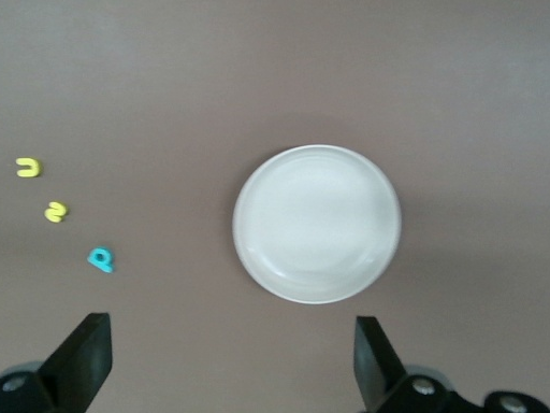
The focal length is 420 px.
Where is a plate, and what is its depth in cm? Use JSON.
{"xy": [317, 219], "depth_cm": 51.7}
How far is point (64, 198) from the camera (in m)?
0.515
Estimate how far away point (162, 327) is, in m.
0.545
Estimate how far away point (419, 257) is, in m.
0.530
